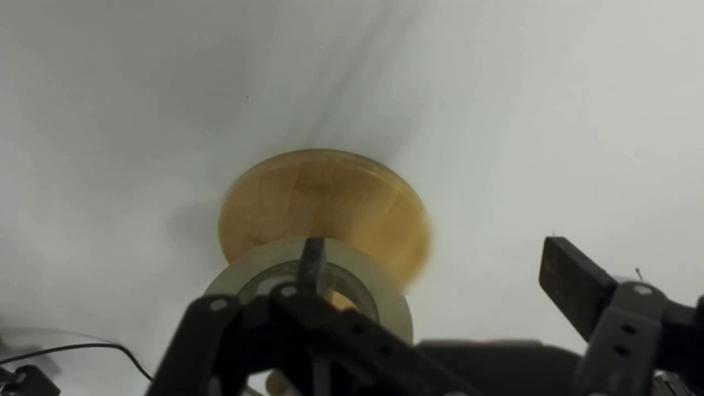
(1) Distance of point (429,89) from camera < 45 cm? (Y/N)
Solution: Y
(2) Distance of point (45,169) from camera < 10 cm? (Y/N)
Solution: N
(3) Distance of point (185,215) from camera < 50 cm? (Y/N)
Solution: Y
